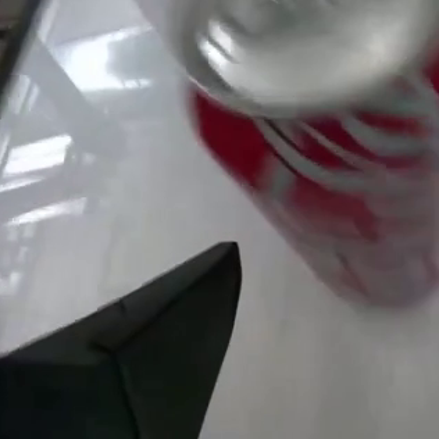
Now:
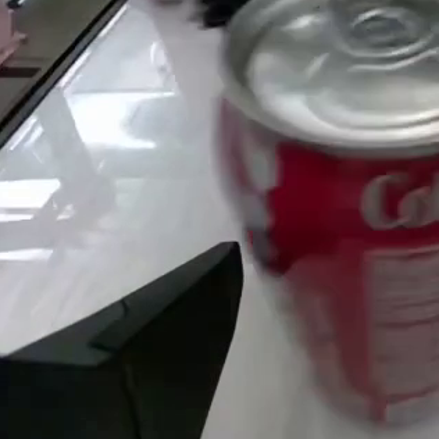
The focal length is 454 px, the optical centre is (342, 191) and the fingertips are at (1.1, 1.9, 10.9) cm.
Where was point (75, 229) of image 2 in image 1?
[98, 178]
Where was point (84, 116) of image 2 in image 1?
[73, 66]
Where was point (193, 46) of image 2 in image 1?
out of view
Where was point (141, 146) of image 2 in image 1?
[135, 86]
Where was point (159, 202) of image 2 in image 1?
[167, 140]
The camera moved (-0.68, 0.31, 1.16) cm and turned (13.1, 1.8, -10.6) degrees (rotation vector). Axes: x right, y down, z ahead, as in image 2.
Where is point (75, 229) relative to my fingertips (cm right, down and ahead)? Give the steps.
In image 1: (98, 178)
Lens distortion: small
Without the rotation = (98, 178) rotated by (-13.1, -1.8, 10.6) degrees = (74, 235)
Shift in y = 235 - 229 = 6 px, too small to triangulate
Estimated depth ~ 21.5 cm
Right of the camera ~ -12.8 cm
Down from the camera ~ 1.9 cm
Offset = (right, down, depth) - fingertips = (-12.8, 1.9, 21.5) - (1.1, 1.9, 10.9) = (-13.9, 0.0, 10.6) cm
Is that point where the fingertips would close? no
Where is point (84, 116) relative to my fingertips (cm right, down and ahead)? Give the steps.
In image 1: (73, 66)
Lens distortion: small
Without the rotation = (73, 66) rotated by (-13.1, -1.8, 10.6) degrees = (84, 124)
Shift in y = 124 - 116 = 8 px, too small to triangulate
Estimated depth ~ 27.5 cm
Right of the camera ~ -15.8 cm
Down from the camera ~ -4.6 cm
Offset = (right, down, depth) - fingertips = (-15.8, -4.6, 27.5) - (1.1, 1.9, 10.9) = (-16.9, -6.5, 16.6) cm
Is that point where the fingertips would close? no
